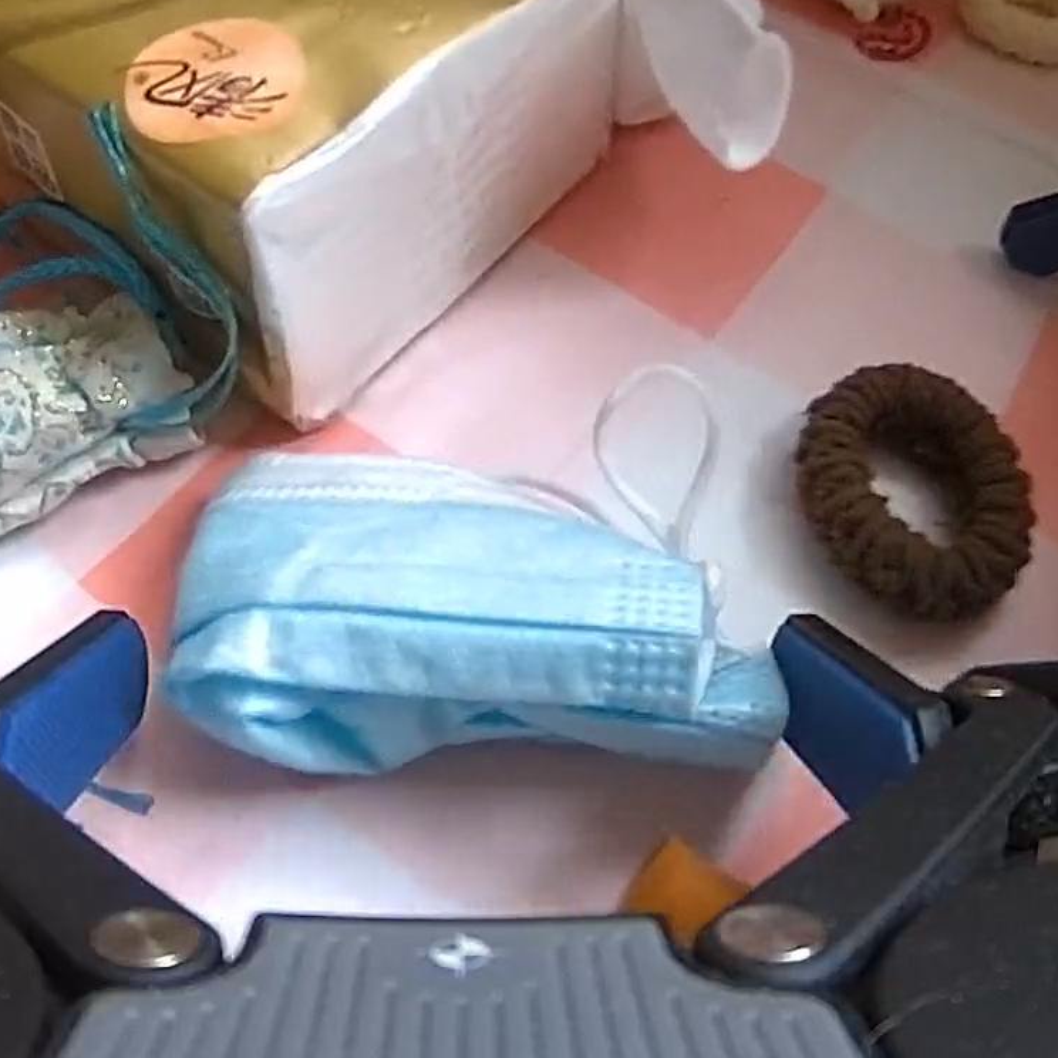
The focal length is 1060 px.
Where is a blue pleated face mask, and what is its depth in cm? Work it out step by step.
Position in the image: (371, 616)
Opposite edges: (174, 640), (716, 593)
Span in pixels = sqrt((716 - 174)**2 + (640 - 593)**2) = 544 px
Real span ~ 6.9 cm
Distance from the camera = focal length * real span / span in pixels = 1060 * 6.9 / 544 = 13.4 cm
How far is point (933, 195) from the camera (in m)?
0.23
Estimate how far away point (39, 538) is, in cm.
17.8
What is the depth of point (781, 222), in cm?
22.1
